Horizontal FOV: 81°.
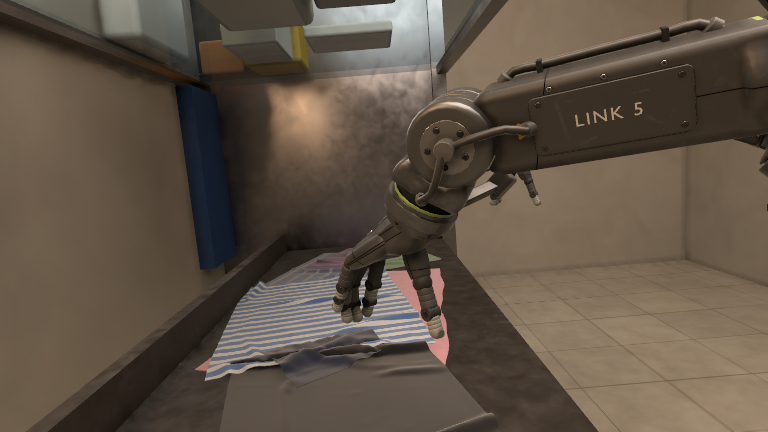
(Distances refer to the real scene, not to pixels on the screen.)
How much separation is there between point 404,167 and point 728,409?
82.19 inches

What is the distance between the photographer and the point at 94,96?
46.31 inches

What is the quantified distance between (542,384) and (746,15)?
357.6cm

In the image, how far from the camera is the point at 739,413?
5.679 ft

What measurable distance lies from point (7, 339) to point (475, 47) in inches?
137.20

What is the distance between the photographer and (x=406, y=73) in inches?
75.79

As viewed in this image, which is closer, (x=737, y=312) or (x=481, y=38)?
(x=737, y=312)

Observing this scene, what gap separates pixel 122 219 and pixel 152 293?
262mm

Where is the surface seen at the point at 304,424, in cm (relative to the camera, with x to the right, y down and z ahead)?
(-11.7, 30.6, 66.2)

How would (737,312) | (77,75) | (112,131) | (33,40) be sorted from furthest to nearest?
(737,312) → (112,131) → (77,75) → (33,40)

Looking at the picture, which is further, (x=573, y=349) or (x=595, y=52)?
(x=573, y=349)

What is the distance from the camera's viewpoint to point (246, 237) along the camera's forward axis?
6.580ft

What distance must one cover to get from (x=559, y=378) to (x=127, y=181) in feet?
6.366

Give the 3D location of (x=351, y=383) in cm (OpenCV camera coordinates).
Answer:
(-5.6, 28.6, 77.1)

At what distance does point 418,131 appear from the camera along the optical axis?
33.3 cm

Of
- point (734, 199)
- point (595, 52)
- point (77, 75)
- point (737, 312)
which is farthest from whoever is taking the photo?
point (734, 199)

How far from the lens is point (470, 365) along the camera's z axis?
2.632 ft

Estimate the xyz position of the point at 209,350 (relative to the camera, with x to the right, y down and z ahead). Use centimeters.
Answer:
(-37.2, 28.7, 96.4)

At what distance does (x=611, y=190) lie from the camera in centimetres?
377.3

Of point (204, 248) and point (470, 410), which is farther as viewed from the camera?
point (204, 248)

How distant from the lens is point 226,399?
2.463ft

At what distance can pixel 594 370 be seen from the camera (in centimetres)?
214.0

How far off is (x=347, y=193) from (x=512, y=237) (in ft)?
7.302
